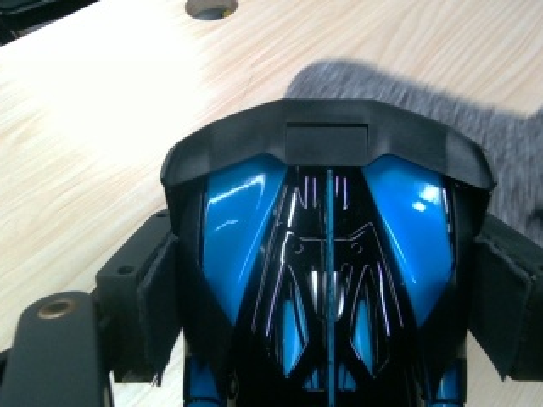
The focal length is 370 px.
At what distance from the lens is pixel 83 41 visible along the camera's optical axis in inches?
12.62

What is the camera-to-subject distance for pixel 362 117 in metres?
0.075

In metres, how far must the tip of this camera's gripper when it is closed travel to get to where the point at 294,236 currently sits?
0.038

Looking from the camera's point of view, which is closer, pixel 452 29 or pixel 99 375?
pixel 99 375

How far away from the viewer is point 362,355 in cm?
7.6

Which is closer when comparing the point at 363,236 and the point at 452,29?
the point at 363,236

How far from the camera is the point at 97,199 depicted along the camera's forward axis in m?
0.238

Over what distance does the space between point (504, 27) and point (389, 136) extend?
347 mm

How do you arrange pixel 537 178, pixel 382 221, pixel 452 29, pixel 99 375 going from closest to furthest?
1. pixel 99 375
2. pixel 382 221
3. pixel 537 178
4. pixel 452 29

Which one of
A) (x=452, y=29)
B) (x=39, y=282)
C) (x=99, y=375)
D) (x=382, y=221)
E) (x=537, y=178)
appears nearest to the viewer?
(x=99, y=375)

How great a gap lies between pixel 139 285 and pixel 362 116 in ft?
0.178

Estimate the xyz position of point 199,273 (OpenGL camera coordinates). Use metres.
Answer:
(-0.015, -0.015, -0.078)

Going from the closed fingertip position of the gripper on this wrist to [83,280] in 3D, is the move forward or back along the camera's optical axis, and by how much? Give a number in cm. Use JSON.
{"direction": "forward", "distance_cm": 9.7}

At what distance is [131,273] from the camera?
66mm

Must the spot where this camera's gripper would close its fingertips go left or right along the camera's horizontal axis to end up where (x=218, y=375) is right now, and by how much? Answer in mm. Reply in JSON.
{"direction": "left", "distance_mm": 24}

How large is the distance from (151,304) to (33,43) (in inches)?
13.69

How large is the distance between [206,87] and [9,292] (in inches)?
7.42

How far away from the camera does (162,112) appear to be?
27.6 cm

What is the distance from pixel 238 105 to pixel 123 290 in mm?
230

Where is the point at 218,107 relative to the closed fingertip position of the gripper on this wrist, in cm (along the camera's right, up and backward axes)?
(-5.3, 8.0, -16.5)

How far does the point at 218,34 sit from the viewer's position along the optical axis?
324 mm

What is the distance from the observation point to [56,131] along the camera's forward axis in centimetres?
26.8

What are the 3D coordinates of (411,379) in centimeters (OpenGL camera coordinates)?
(2.9, -3.7, -7.6)

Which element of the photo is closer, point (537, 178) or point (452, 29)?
point (537, 178)

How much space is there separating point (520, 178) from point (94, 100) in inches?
11.08

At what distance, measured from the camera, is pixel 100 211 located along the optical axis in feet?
0.765

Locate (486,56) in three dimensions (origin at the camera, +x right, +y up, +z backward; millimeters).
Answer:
(183, 125, -306)
